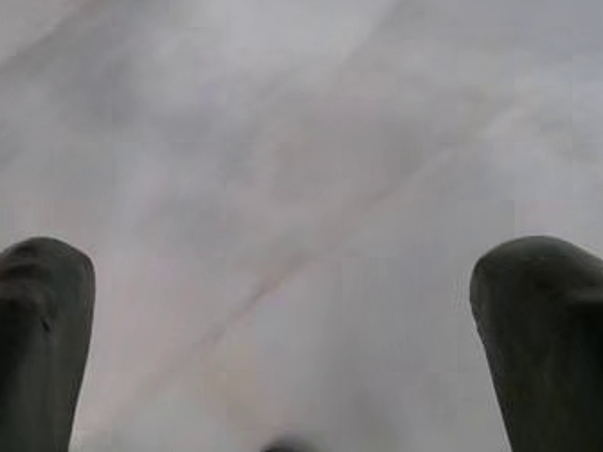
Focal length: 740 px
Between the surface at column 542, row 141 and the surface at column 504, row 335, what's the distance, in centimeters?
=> approximately 69.8 centimeters
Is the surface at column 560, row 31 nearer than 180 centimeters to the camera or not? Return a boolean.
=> true
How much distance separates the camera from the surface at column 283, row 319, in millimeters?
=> approximately 678 millimeters
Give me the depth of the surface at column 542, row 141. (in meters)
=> approximately 0.756 meters
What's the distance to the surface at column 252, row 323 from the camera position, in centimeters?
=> approximately 67.3 centimeters
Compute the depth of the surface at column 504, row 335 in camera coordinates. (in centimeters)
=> approximately 9.8 centimeters
